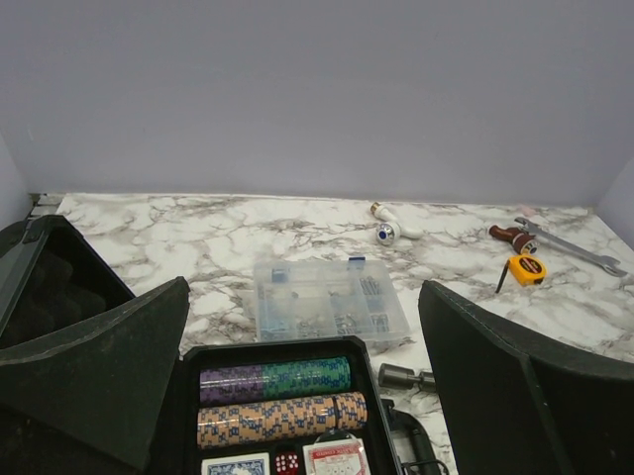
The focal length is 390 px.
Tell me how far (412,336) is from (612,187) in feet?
2.152

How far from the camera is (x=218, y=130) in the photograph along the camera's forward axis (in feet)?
2.135

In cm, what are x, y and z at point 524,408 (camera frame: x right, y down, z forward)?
(3.9, 3.2, 7.4)

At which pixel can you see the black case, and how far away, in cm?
(268, 348), 45.9 cm

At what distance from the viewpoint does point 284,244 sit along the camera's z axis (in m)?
0.659

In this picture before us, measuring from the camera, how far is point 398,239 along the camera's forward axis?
28.06 inches

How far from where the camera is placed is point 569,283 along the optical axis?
2.268 ft

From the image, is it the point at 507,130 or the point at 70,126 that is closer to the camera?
the point at 70,126

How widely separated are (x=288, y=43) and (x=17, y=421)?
601 mm

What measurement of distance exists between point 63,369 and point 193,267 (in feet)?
1.755

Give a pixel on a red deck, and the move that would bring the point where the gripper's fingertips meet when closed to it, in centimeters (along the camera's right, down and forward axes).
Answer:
(336, 460), offset (2.3, 20.5, 24.4)

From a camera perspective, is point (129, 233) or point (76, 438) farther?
point (129, 233)

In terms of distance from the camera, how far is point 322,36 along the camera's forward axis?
571 mm

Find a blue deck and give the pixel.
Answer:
[236, 465]

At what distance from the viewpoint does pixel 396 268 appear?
65.7 centimetres

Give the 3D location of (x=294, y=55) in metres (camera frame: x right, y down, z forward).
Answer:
(-0.038, -0.283, 0.585)

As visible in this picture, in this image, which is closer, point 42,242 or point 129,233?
point 42,242

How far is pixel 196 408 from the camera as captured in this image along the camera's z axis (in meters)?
0.407

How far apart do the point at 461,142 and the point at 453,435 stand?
27.62 inches

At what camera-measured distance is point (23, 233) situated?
27.6 centimetres
